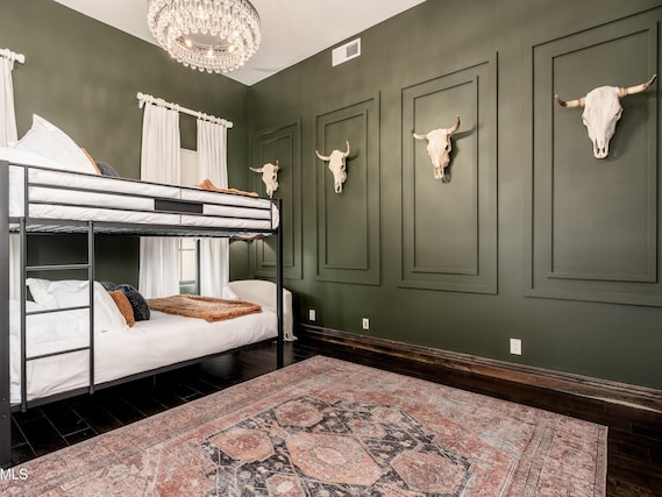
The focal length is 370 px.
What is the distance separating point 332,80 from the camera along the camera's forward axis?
436 cm

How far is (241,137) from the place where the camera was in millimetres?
5167

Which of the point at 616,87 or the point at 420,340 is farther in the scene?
the point at 420,340

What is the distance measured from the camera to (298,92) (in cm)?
467

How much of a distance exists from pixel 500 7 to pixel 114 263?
4.39m

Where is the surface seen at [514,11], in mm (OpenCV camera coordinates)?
(1536, -1991, 3158)

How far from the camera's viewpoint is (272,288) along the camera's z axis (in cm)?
441

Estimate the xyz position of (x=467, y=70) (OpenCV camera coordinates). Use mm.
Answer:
(1225, -1610, 3387)

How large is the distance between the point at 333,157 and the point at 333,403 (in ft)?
8.79

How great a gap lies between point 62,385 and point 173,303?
143 cm

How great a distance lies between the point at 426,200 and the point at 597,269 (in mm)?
1472

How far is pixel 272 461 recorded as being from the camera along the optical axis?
182 cm

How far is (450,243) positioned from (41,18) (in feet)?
14.2

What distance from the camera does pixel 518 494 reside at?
1.63 metres

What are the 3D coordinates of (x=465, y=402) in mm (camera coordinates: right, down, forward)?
(930, 1064, 2593)

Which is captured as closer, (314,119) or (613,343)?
(613,343)

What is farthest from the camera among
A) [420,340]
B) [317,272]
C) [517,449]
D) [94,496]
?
[317,272]

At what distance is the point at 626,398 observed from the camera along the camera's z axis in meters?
2.67

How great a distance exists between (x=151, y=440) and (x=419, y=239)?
9.08 feet

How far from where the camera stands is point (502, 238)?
3199 mm

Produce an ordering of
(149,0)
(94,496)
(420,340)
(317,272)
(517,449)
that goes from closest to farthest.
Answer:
(94,496)
(517,449)
(149,0)
(420,340)
(317,272)

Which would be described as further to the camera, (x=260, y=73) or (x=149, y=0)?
(x=260, y=73)

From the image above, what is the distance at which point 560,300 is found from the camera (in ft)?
9.67
